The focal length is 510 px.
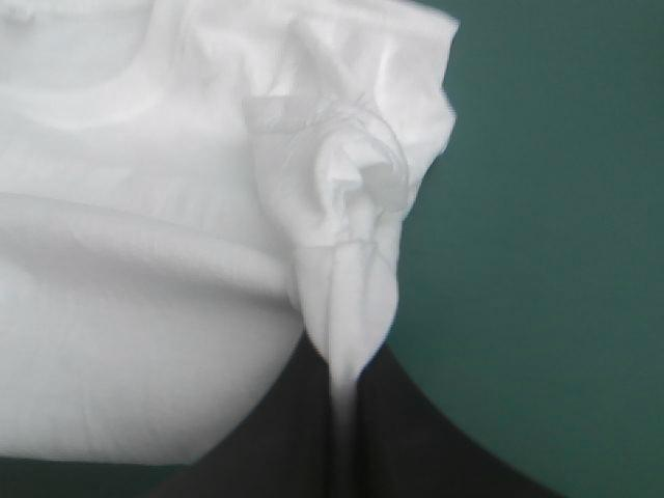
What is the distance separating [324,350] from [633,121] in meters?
0.247

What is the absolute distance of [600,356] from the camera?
265 mm

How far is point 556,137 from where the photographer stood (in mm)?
273

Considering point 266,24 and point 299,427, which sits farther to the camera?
point 266,24

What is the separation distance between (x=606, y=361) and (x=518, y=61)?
0.163 m

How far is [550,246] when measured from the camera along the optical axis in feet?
0.884

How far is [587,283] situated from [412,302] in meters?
0.091

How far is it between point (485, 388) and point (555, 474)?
0.177 feet

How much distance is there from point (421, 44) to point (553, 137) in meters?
0.086

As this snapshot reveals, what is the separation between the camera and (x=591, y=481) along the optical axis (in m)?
0.259

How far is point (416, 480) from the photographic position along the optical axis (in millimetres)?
62

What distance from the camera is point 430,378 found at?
265mm

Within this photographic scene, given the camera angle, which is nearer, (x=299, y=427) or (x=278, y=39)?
(x=299, y=427)

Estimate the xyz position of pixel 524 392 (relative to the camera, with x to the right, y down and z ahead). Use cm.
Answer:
(9.9, 8.6, 26.4)

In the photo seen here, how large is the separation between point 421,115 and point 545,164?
7.1 centimetres

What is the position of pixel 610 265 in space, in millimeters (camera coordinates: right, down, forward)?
(145, 21, 268)

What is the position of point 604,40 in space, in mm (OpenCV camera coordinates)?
(146, -98, 276)

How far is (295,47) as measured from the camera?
0.262 metres

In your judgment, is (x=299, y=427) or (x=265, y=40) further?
(x=265, y=40)

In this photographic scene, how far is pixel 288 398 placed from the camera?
0.085m

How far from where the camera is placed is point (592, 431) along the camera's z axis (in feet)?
0.858
